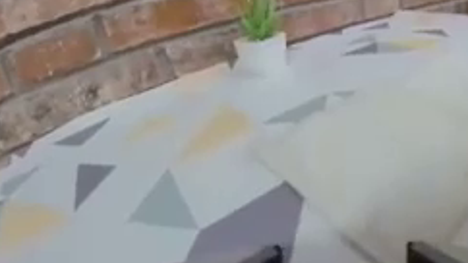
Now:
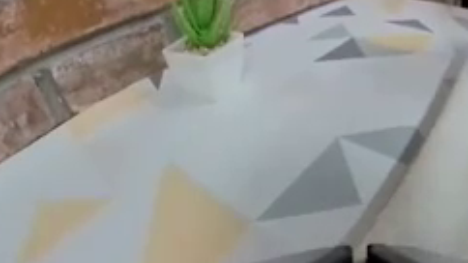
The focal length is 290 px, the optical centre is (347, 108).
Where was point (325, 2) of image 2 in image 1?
[369, 19]
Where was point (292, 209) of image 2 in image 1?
[282, 121]
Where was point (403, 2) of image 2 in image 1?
[437, 17]
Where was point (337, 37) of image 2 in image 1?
[364, 42]
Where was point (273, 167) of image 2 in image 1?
[282, 104]
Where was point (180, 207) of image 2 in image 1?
[223, 118]
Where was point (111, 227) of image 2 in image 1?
[183, 125]
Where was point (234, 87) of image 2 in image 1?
[278, 68]
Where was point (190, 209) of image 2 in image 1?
[228, 119]
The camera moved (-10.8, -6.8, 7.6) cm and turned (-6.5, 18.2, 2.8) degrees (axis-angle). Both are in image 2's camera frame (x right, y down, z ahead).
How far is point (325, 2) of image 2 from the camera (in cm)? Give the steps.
In image 1: (369, 19)
Lens distortion: small
Without the rotation = (369, 19) rotated by (6.5, -18.2, -2.8) degrees = (269, -21)
Parallax in x = 269 - 325 = -56 px
Pixels from centre = 269 - 347 = -78 px
Depth = (focal length * move right - pixels from centre * move ahead) / parallax = (290 * (-10.8) - (-78) * 7.6) / (-56) = (-3132 - (-592.8)) / (-56) = -2539.2 / (-56) = 45.3 cm
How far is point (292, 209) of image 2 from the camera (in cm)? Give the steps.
In image 1: (282, 121)
Lens distortion: small
Without the rotation = (282, 121) rotated by (6.5, -18.2, -2.8) degrees = (174, 93)
Parallax in x = 174 - 292 = -118 px
Pixels from centre = 174 - 347 = -173 px
Depth = (focal length * move right - pixels from centre * move ahead) / parallax = (290 * (-10.8) - (-173) * 7.6) / (-118) = (-3132 - (-1314.8)) / (-118) = -1817.2 / (-118) = 15.4 cm
